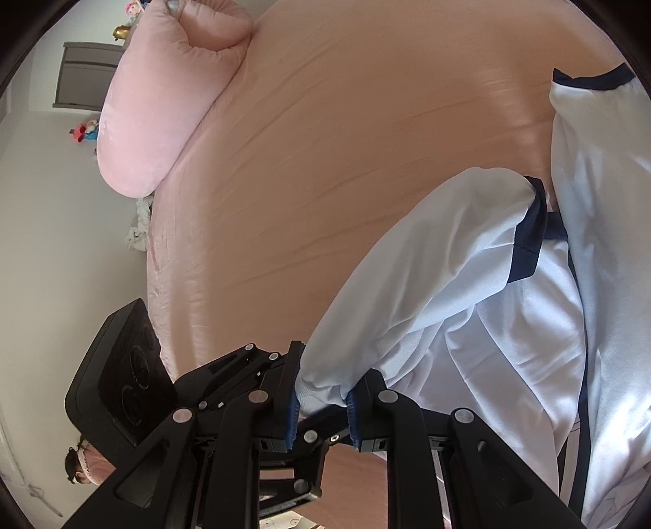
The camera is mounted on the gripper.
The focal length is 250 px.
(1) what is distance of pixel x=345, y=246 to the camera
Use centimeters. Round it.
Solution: 20 cm
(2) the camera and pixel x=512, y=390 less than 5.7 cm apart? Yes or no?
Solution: No
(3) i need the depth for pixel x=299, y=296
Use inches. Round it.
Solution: 9 in
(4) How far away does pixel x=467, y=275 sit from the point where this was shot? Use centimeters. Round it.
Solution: 10 cm
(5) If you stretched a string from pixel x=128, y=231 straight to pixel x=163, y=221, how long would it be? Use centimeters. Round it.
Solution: 148 cm
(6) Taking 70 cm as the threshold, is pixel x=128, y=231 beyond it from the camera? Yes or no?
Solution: Yes
